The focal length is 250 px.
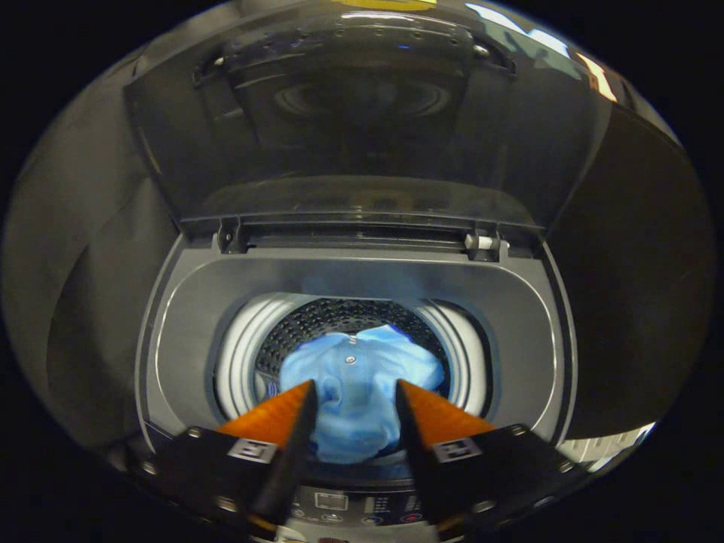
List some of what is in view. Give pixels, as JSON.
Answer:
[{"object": "washing machine", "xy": [174, 355]}]

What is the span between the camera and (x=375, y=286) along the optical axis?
0.229 m

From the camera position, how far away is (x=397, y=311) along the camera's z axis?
24.8 cm

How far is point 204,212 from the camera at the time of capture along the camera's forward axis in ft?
0.722

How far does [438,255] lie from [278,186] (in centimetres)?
15.6

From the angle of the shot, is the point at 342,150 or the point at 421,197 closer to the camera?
the point at 342,150

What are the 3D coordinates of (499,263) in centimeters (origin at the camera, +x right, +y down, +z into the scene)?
(12.3, -0.9, 19.6)

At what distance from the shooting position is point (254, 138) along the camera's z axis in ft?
0.511

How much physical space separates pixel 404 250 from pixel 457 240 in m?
0.053

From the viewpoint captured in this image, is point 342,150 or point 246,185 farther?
point 246,185

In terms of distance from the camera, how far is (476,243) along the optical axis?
0.668ft

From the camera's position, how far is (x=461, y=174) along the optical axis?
17.3 centimetres

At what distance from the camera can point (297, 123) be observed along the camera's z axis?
147 millimetres

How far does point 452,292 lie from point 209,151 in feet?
0.883

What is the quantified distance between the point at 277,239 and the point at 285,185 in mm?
61

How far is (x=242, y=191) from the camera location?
0.662ft

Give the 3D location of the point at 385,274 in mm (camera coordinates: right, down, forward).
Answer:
(21, 3, 216)
